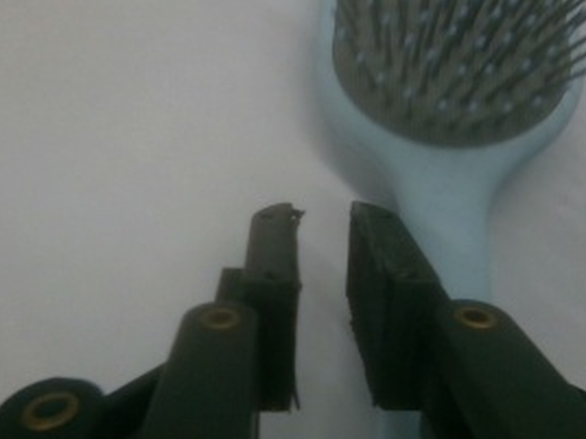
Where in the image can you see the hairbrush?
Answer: (460, 68)
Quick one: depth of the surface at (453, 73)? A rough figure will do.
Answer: 9cm.
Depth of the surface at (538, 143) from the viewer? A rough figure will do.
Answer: 11cm.
